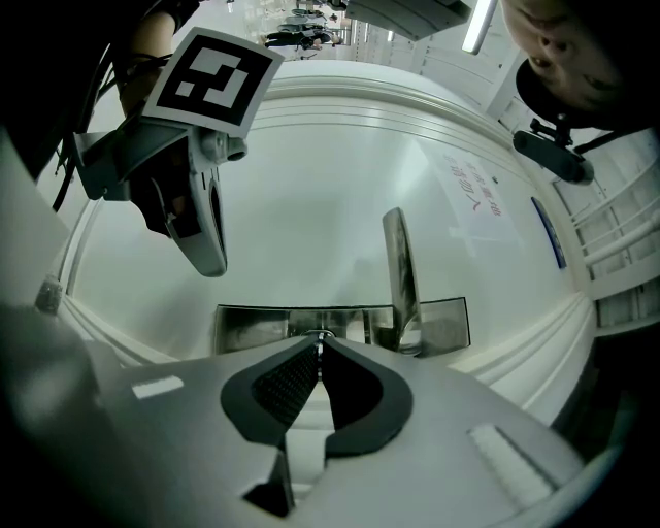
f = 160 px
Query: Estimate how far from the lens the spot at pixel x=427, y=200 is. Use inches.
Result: 9.5 in
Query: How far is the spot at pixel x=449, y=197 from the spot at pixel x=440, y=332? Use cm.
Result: 24.9 cm
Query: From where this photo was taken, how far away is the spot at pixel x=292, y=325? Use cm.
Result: 15.7 cm
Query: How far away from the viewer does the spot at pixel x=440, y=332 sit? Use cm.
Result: 16.1 cm
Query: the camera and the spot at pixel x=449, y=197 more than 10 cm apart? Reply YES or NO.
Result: YES
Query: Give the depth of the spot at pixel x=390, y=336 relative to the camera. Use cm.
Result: 12.6 cm
